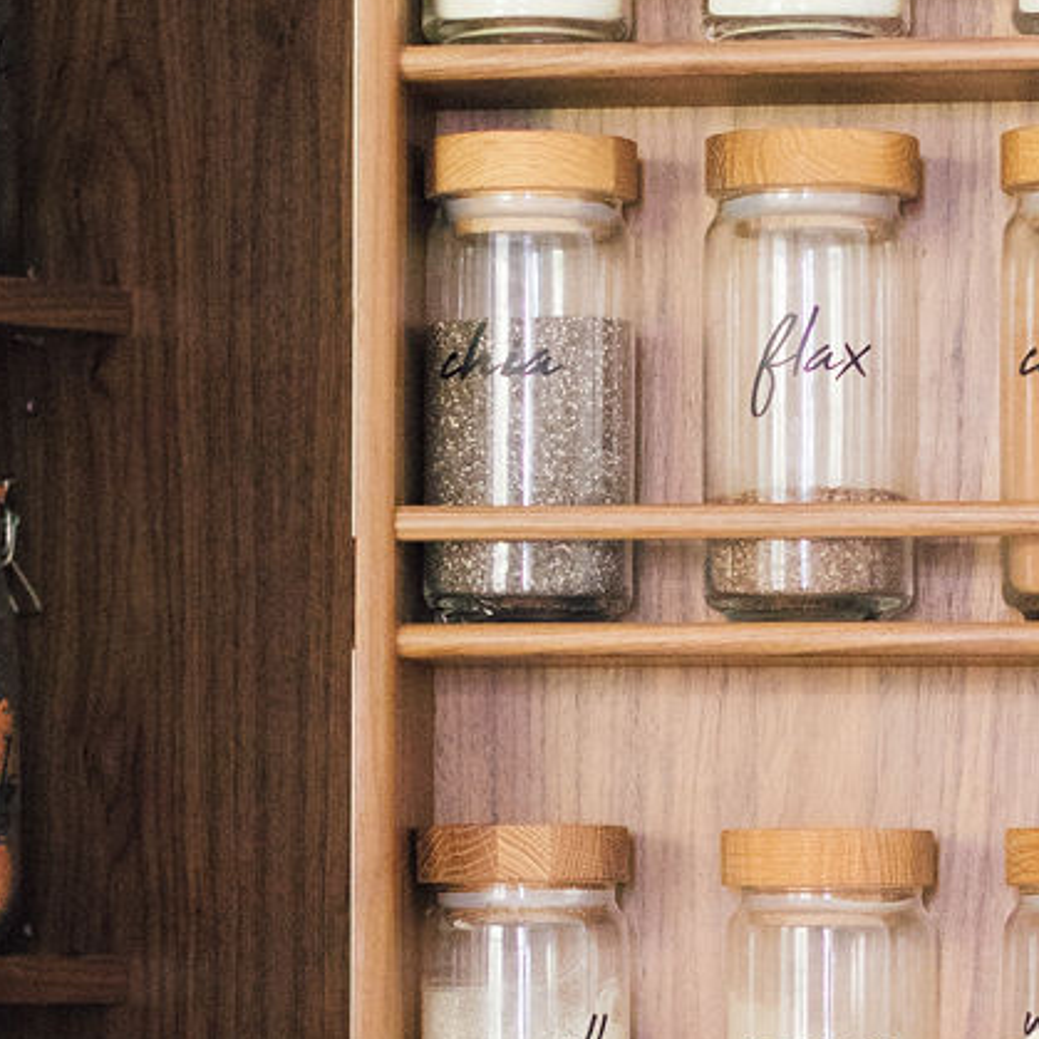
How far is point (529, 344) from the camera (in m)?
1.853
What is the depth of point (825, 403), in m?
1.848
